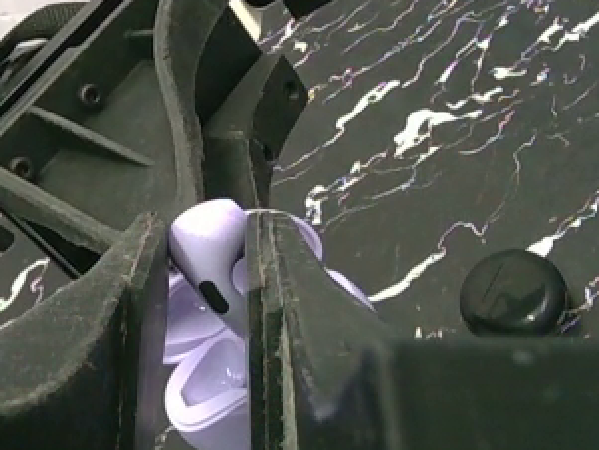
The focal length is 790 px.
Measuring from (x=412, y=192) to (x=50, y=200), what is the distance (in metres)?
0.301

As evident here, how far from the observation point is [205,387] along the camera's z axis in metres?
0.169

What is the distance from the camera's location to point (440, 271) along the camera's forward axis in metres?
0.423

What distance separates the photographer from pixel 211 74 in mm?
253

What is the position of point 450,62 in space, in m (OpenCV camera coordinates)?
(0.100, -0.107, 0.516)

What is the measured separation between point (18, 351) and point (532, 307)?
0.312m

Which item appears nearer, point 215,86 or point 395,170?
point 215,86

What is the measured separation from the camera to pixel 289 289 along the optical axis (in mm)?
101

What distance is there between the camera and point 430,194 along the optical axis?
45.8cm

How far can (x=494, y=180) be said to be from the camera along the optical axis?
0.441 meters

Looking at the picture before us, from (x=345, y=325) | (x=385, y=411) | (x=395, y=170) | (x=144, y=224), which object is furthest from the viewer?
(x=395, y=170)

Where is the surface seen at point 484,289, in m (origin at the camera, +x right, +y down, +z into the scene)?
(0.087, 0.030, 0.382)

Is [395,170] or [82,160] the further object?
[395,170]

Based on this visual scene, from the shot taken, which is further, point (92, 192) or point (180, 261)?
point (92, 192)

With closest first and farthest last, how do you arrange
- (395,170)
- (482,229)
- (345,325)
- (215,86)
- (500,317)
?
(345,325) < (215,86) < (500,317) < (482,229) < (395,170)

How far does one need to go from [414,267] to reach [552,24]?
0.185 m

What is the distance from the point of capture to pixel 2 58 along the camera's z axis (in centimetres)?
26.9

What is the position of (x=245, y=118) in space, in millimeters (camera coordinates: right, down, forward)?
(-17, -34, 245)

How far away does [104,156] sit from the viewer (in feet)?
0.676

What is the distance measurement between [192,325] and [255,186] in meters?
0.060

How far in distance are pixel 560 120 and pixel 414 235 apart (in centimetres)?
10.4

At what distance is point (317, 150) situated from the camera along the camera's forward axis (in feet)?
1.741

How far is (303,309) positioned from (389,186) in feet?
1.272
